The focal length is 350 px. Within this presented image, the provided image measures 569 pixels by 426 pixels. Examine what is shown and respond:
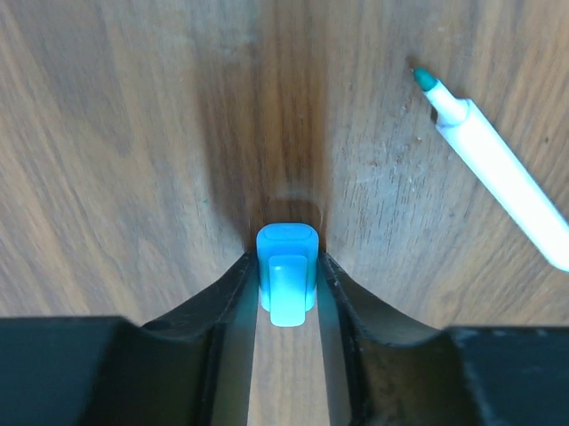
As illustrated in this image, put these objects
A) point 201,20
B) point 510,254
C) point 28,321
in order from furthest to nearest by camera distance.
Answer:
point 510,254 > point 201,20 > point 28,321

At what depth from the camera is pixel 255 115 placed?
0.114m

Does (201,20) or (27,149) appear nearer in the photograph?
(201,20)

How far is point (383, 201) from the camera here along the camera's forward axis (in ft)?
0.436

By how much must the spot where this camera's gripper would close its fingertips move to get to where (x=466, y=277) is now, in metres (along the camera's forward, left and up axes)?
(0.007, -0.080, -0.009)

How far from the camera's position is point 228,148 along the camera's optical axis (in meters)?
0.121

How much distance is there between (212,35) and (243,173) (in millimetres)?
46

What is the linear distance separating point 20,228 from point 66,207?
0.026m

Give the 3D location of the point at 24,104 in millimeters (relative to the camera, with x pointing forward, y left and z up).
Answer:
(113, 87, 37)

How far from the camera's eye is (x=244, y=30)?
99 mm

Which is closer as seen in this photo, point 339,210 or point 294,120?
point 294,120

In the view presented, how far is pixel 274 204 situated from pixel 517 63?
0.297ft

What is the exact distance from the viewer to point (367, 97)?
11.0 centimetres

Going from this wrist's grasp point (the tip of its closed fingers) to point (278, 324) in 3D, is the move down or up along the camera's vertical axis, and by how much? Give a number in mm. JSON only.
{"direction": "down", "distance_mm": 26}

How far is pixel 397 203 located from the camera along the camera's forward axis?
0.438 feet

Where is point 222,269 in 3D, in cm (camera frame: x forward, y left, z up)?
(15.5, 3.1, -2.3)

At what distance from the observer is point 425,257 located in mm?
150

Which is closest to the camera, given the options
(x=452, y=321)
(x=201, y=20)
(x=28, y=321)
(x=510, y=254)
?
(x=28, y=321)

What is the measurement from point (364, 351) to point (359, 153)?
8.5cm

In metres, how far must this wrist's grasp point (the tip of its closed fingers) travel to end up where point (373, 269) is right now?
0.038

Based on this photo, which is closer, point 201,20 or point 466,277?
point 201,20

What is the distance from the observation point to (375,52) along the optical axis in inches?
4.03

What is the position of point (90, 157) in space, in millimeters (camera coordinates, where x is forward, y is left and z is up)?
(124, 72, 22)

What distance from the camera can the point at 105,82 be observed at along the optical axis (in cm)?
10.8

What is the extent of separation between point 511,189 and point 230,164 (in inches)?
3.90

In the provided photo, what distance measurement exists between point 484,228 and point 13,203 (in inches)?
7.39

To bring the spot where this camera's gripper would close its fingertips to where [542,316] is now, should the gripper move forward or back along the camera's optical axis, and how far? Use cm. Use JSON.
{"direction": "forward", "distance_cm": 2.2}
